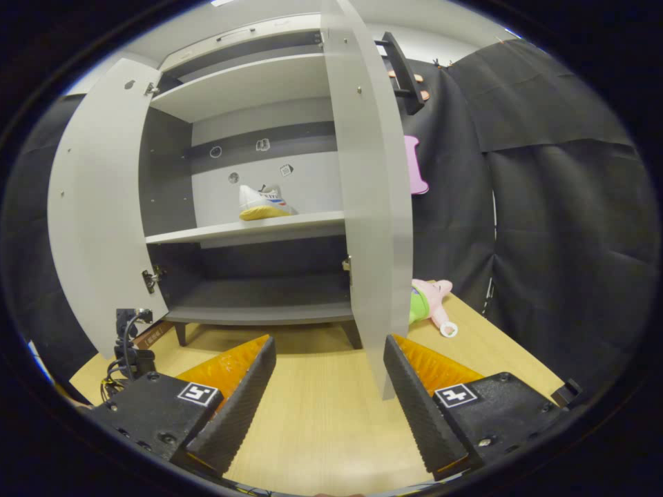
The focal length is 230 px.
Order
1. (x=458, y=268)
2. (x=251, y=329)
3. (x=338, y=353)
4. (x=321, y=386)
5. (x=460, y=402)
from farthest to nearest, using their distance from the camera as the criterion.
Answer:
(x=458, y=268)
(x=251, y=329)
(x=338, y=353)
(x=321, y=386)
(x=460, y=402)

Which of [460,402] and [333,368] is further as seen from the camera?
[333,368]

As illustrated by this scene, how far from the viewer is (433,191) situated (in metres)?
0.886

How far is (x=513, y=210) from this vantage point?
2.388 feet

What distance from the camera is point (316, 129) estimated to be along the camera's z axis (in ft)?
1.964

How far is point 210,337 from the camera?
0.507 m

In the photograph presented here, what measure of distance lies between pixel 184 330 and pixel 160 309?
0.355 feet

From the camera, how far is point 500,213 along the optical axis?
0.816m

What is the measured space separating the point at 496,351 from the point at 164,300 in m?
0.816

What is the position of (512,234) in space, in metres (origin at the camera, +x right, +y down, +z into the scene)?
(0.831, -0.081, 0.762)

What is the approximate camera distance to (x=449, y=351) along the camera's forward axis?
403 mm

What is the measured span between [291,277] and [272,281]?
55 millimetres

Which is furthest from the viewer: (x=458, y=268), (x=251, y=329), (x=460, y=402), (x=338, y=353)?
(x=458, y=268)

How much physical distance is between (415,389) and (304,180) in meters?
0.650

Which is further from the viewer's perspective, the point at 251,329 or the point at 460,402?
the point at 251,329

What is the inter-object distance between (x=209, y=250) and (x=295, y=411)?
600 mm

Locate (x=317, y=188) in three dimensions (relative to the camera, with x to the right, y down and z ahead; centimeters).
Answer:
(-4.2, -20.4, 64.3)

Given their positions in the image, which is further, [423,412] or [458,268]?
[458,268]

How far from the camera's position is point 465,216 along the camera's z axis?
896mm

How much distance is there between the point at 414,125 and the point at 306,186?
66.5 centimetres

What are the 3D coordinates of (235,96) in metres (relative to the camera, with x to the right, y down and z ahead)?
(-0.288, -0.526, 0.472)

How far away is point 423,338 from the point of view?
0.470 m

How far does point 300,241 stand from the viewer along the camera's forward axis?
2.171 feet
